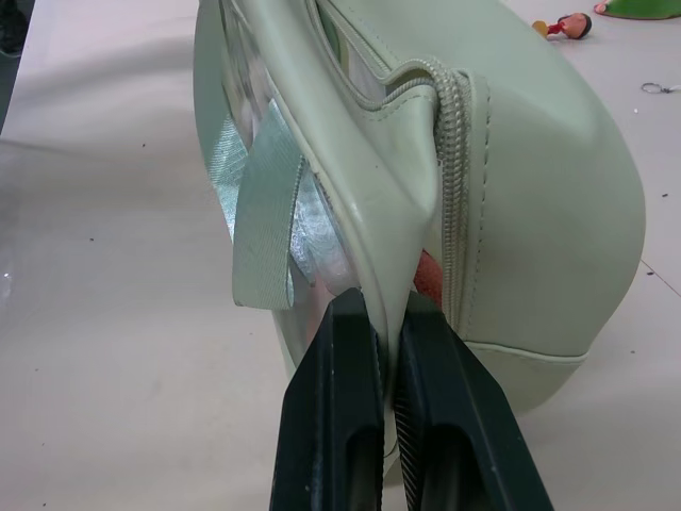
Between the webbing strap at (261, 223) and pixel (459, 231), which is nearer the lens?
Comparing pixel (459, 231) with the webbing strap at (261, 223), the nearer to the camera is pixel (459, 231).
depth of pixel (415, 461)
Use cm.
Relative to the camera, pixel (415, 461) sits at a depth of 6.6 cm.
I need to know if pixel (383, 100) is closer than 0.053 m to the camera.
No
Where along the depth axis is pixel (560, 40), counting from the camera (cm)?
Measured from the camera, pixel (560, 40) is 43.6 cm away.
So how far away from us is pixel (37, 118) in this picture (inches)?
Seen from the camera, pixel (37, 118) lies at a depth of 14.3 in.
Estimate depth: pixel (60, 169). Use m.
From where the picture was taken, pixel (60, 169) is about 0.316 m away.
